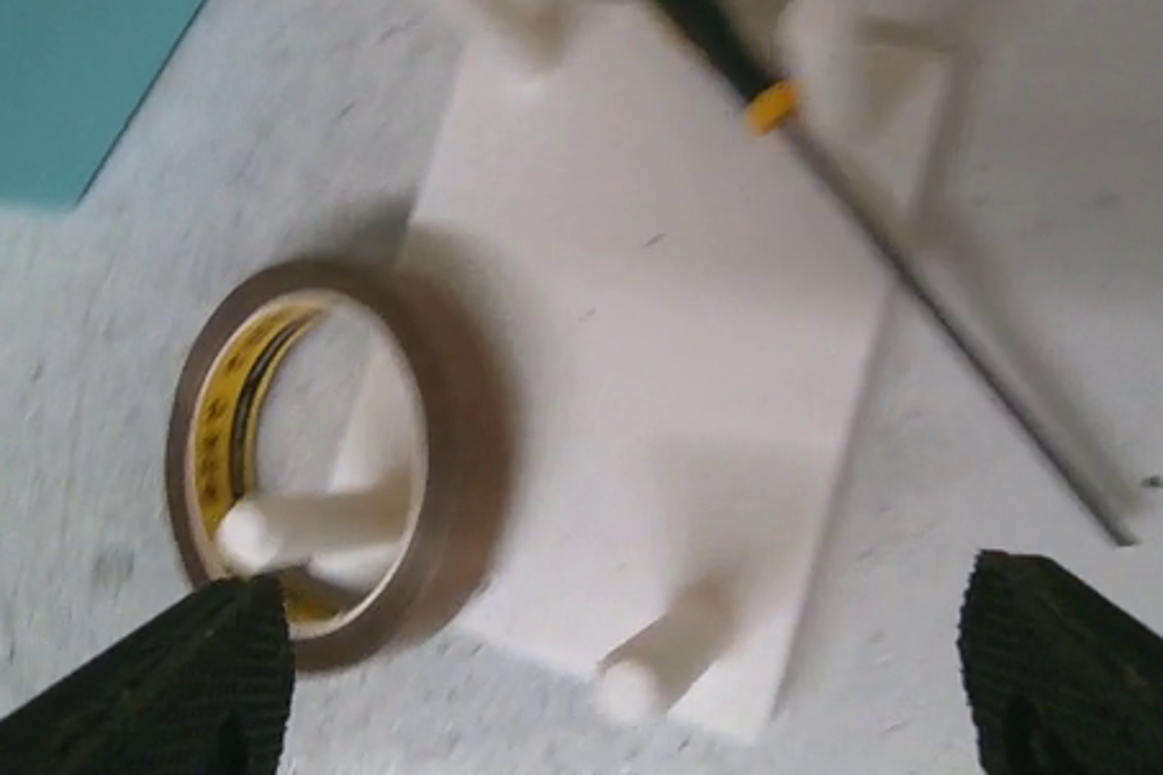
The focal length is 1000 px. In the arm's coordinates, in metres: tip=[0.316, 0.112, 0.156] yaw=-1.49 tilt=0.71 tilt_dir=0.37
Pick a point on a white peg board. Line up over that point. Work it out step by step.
White peg board: pixel (655, 327)
Spot straight below the gripper: (760, 537)
Gap right in the picture ≈ -0.023 m
Gap up in the picture ≈ 0.048 m
Picture right, in the arm's axes = (cos(yaw), sin(yaw)) = (cos(-1.49), sin(-1.49)) = (0.081, -0.997)
Picture up, in the arm's axes = (-sin(yaw), cos(yaw)) = (0.997, 0.081)
Move = gap right · picture right + gap up · picture up = -0.023 · (0.081, -0.997) + 0.048 · (0.997, 0.081) = (0.046, 0.027) m
New position = tip + move = (0.316, 0.112) + (0.046, 0.027) = (0.362, 0.139) m
Length of the move = √(0.046² + 0.027²) = 0.053 m
Already lined up (within 0.02 m)? 0.053 ≥ 0.02, so no
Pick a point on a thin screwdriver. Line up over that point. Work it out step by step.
Thin screwdriver: pixel (866, 219)
Spot straight below the gripper: (760, 537)
Gap right in the picture ≈ 0.027 m
Gap up in the picture ≈ 0.071 m
Picture right, in the arm's axes = (cos(yaw), sin(yaw)) = (cos(-1.49), sin(-1.49)) = (0.081, -0.997)
Picture up, in the arm's axes = (-sin(yaw), cos(yaw)) = (0.997, 0.081)
Move = gap right · picture right + gap up · picture up = 0.027 · (0.081, -0.997) + 0.071 · (0.997, 0.081) = (0.073, -0.021) m
New position = tip + move = (0.316, 0.112) + (0.073, -0.021) = (0.389, 0.091) m
Length of the move = √(0.073² + (-0.021)²) = 0.076 m
Already lined up (within 0.02 m)? 0.076 ≥ 0.02, so no
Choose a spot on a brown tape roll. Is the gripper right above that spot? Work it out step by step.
Brown tape roll: pixel (335, 455)
Spot straight below the gripper: (760, 537)
Gap right in the picture ≈ -0.115 m
Gap up in the picture ≈ 0.019 m
Picture right, in the arm's axes = (cos(yaw), sin(yaw)) = (cos(-1.49), sin(-1.49)) = (0.081, -0.997)
Picture up, in the arm's axes = (-sin(yaw), cos(yaw)) = (0.997, 0.081)
Move = gap right · picture right + gap up · picture up = -0.115 · (0.081, -0.997) + 0.019 · (0.997, 0.081) = (0.010, 0.116) m
New position = tip + move = (0.316, 0.112) + (0.010, 0.116) = (0.326, 0.228) m
Length of the move = √(0.010² + 0.116²) = 0.116 m
Lined up (within 0.02 m)? 0.116 ≥ 0.02, so no
